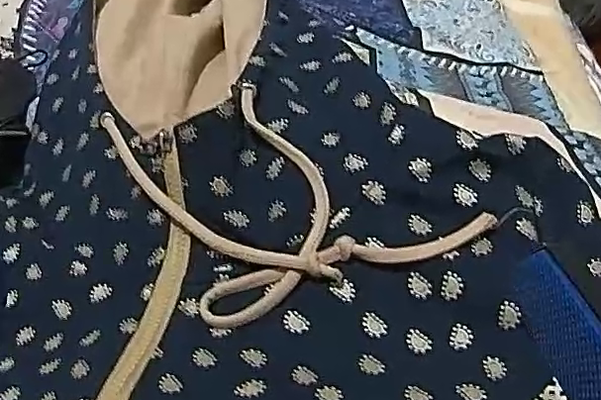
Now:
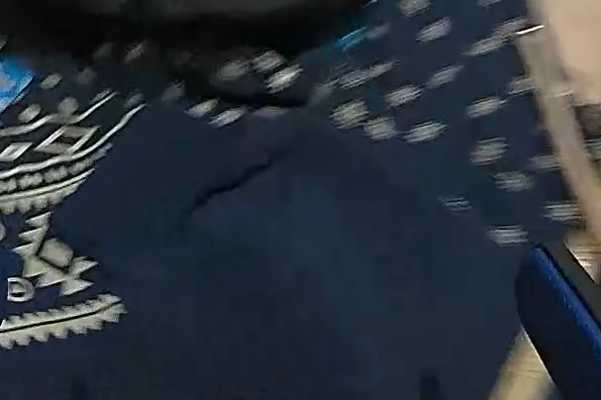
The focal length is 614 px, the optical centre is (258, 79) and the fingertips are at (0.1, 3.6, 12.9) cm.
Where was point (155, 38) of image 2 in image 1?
out of view
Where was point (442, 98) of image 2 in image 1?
[67, 188]
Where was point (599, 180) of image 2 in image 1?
[162, 185]
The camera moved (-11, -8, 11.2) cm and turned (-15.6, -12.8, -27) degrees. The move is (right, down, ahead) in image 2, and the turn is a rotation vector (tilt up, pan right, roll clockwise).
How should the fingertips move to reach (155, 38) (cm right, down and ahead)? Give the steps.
Same point in image 1: out of view, so can't triangulate
Depth: about 26.5 cm
Right of the camera = (x - centre x) * depth / focal length = (155 - 258) * 26.5 / 614 = -4.4 cm
Down from the camera = (y - centre y) * depth / focal length = (38 - 79) * 26.5 / 614 = -1.8 cm
From the fingertips = (right, down, depth) - fingertips = (-4.4, -1.8, 26.5) - (0.1, 3.6, 12.9) = (-4.5, -5.4, 13.6) cm
Is that point where the fingertips would close? no
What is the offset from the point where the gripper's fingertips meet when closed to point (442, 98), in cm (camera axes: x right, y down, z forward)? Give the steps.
Same point in image 1: (67, 188)
Lens distortion: too large to triangulate
Depth: about 25.8 cm
Right of the camera: about 8.0 cm
Down from the camera: about 0.8 cm
From the fingertips = (right, down, depth) - fingertips = (8.0, 0.8, 25.8) - (0.1, 3.6, 12.9) = (7.9, -2.8, 12.9) cm
Is that point where the fingertips would close? no
